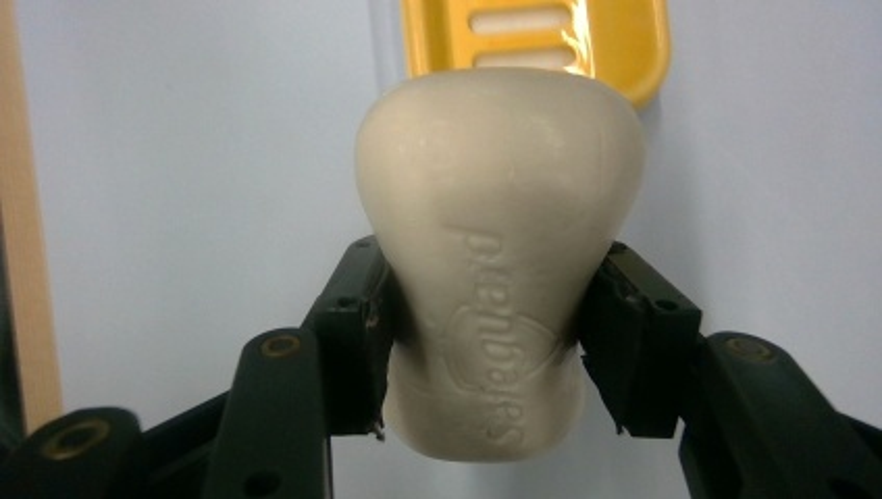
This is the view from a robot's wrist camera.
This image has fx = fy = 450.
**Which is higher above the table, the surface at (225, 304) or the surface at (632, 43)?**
the surface at (632, 43)

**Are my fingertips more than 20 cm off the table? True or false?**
false

